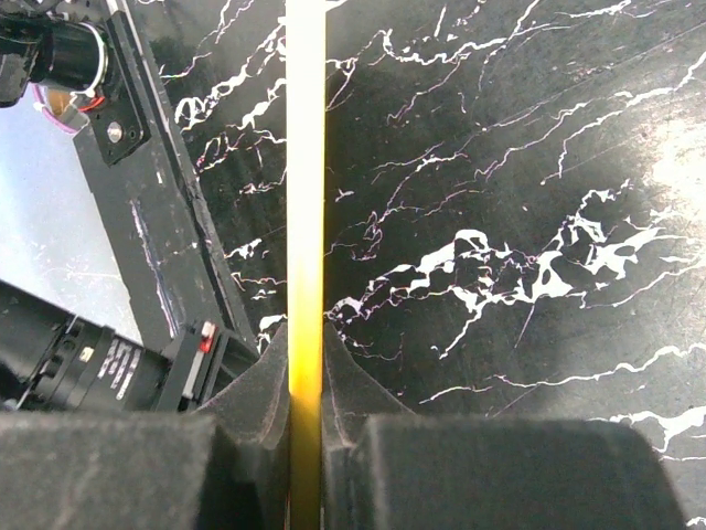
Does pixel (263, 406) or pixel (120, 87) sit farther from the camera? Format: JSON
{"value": "pixel (120, 87)"}
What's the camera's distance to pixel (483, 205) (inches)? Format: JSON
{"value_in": 12.2}
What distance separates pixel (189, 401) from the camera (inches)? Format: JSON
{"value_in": 9.8}
